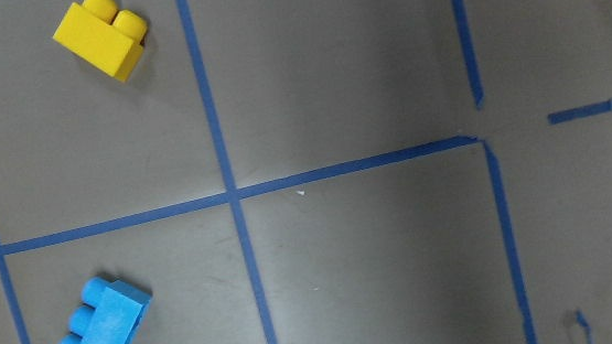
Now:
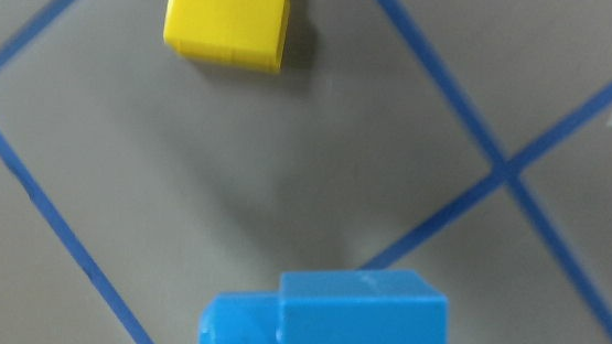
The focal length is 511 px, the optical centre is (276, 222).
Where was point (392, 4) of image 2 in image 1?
[202, 74]
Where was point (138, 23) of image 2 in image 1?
[51, 17]
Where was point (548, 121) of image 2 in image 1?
[263, 178]
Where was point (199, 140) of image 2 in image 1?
[61, 103]
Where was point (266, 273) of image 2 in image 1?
[73, 200]
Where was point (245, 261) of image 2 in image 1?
[63, 187]
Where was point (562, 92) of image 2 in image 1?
[277, 164]
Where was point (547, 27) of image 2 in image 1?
[282, 124]
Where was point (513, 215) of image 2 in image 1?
[225, 223]
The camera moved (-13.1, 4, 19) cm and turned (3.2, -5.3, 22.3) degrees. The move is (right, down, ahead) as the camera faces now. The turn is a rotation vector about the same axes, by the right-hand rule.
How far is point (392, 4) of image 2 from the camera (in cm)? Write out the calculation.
In image 1: (202, 74)
Lens distortion: small
Corrected for the turn = (202, 74) rotated by (-3.2, 5.3, -22.3) degrees = (206, 135)
Disparity in x = 206 - 392 = -186 px
Pixels from centre = 206 - 276 = -70 px
Depth = (focal length × move right - pixels from centre × move ahead) / disparity = (511 × (-13.1) - (-70) × 19) / (-186) = (-6694.1 - (-1330)) / (-186) = -5364.1 / (-186) = 28.8 cm
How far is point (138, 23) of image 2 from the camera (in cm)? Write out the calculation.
In image 1: (51, 17)
Lens distortion: small
Corrected for the turn = (51, 17) rotated by (-3.2, 5.3, -22.3) degrees = (56, 142)
Disparity in y = 142 - 23 = 119 px
Pixels from centre = 142 - 222 = -80 px
Depth = (focal length × move down - pixels from centre × move ahead) / disparity = (511 × 4 - (-80) × 19) / 119 = (2044 - (-1520)) / 119 = 3564 / 119 = 29.9 cm
